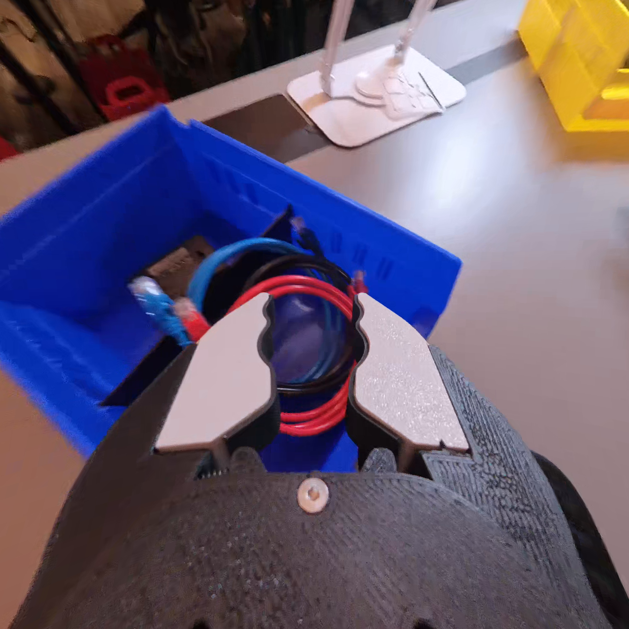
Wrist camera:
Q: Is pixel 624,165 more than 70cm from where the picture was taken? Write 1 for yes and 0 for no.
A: 0
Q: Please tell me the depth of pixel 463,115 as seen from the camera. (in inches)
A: ~14.6in
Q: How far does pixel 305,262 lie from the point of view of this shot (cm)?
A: ~21.4cm
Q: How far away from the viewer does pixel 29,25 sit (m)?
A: ~1.903m
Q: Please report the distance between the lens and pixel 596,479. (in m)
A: ~0.209m
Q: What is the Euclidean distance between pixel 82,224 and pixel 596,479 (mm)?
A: ~469mm
